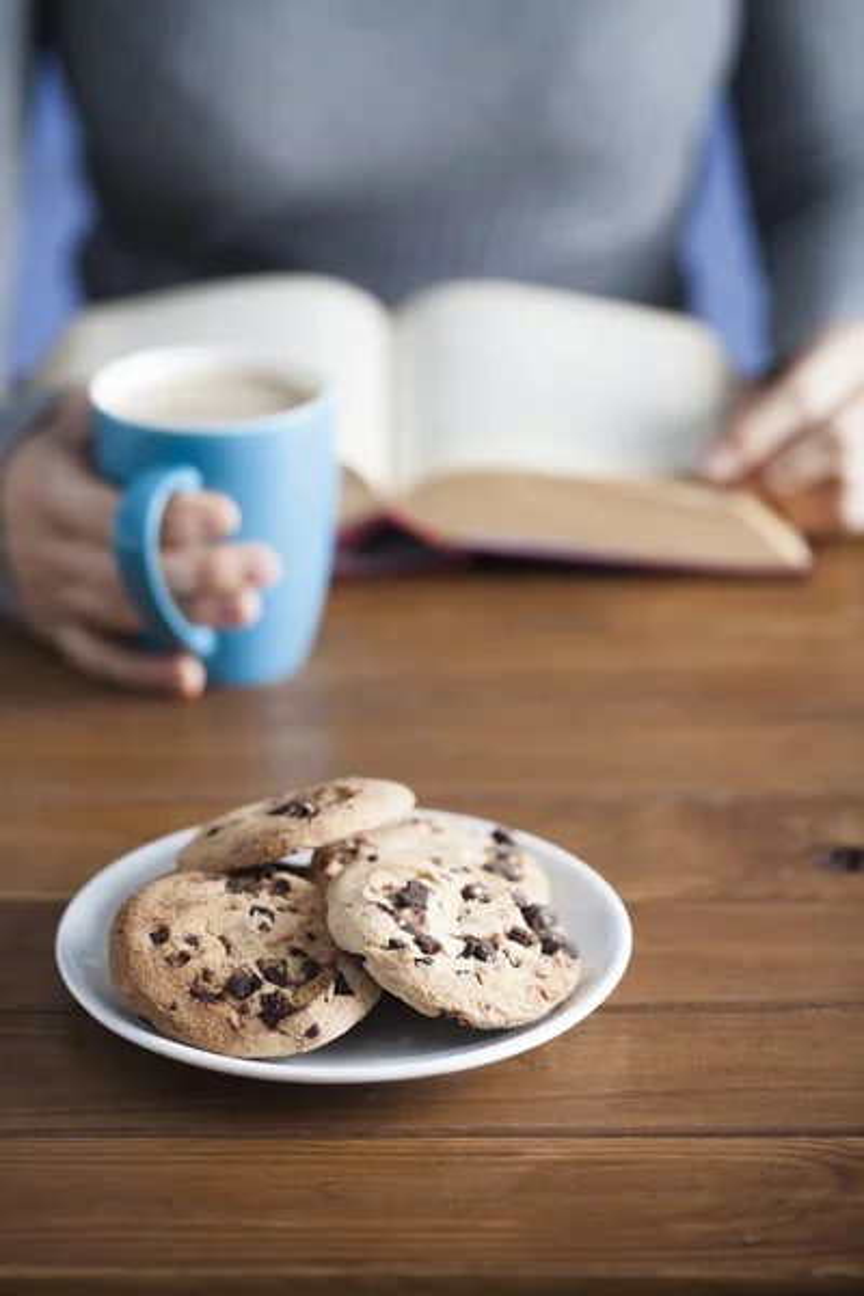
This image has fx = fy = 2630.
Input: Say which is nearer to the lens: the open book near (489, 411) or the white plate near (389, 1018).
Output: The white plate
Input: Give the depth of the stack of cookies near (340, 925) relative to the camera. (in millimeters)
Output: 679 millimeters
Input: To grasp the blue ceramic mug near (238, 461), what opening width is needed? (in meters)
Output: 0.081 meters
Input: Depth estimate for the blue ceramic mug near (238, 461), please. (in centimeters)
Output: 92.9 centimeters
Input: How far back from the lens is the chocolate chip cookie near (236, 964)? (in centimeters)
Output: 68.4 centimeters
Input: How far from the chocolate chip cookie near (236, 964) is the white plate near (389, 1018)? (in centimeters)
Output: 4.6 centimeters
